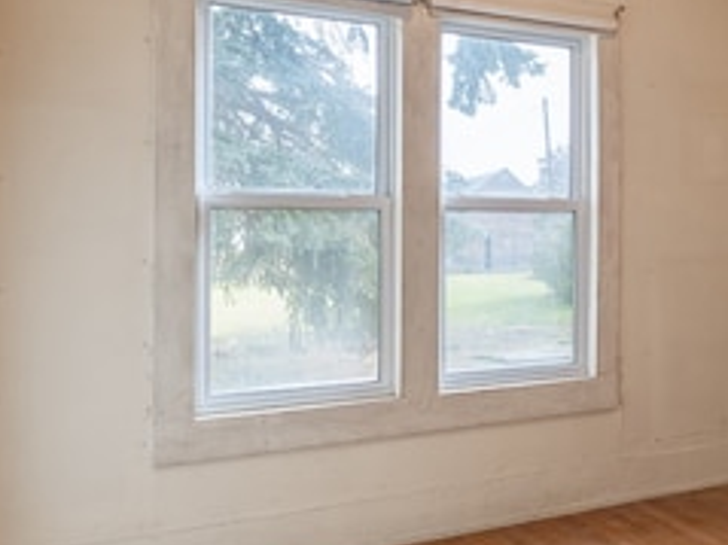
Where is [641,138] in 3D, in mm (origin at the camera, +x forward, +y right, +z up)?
(3230, 1225, 588)

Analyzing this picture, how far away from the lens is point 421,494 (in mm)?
2980

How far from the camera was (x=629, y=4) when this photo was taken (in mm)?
3226

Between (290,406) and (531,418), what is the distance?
0.95 metres

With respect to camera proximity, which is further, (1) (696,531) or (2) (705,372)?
(2) (705,372)

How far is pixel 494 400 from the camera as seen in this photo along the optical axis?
120 inches

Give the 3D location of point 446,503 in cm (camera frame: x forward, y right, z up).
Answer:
(300, 34, -90)

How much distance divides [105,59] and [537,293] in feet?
5.75

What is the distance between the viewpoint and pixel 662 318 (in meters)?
3.26

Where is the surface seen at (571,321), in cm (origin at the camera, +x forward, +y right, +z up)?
(326, 92, -21)

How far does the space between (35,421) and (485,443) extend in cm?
152

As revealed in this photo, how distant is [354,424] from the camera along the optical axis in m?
2.92

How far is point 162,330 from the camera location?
2774 millimetres

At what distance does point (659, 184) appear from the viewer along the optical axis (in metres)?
3.26

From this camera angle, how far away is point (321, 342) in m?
2.97

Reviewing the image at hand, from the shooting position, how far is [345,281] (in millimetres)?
2996

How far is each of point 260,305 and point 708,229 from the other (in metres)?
1.97

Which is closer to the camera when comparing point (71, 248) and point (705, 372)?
point (71, 248)

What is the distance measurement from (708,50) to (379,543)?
101 inches

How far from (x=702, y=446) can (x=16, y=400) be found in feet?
8.71

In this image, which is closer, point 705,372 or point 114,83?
point 114,83
